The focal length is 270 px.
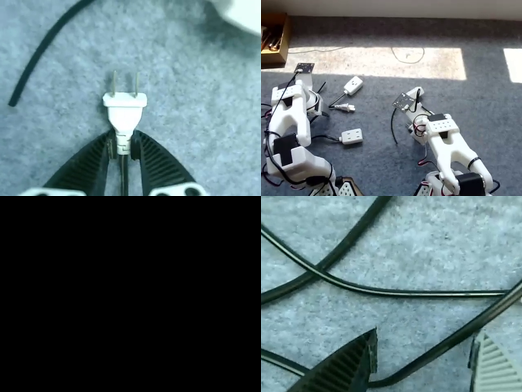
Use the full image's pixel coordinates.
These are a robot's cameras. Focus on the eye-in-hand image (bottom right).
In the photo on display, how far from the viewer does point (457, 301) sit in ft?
0.407

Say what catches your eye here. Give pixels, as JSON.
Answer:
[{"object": "black cord", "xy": [513, 296]}]

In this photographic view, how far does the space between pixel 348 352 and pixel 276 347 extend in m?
0.048

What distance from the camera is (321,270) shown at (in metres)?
0.115

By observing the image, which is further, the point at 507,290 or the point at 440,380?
the point at 440,380

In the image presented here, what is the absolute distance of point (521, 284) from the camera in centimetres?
11.0

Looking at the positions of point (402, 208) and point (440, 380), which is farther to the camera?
point (440, 380)

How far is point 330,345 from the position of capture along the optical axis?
13.5cm

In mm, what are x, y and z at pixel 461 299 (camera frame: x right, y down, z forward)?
(31, 3, 124)

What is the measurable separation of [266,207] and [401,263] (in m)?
0.060

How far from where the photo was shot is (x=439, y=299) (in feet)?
0.407

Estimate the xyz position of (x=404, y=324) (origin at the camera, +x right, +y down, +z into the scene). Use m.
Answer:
(0.006, 0.014, 0.129)

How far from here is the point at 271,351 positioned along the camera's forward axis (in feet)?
0.448

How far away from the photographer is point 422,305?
4.93 inches

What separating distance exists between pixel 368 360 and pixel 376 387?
29 mm

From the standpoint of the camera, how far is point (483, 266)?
11.8 centimetres
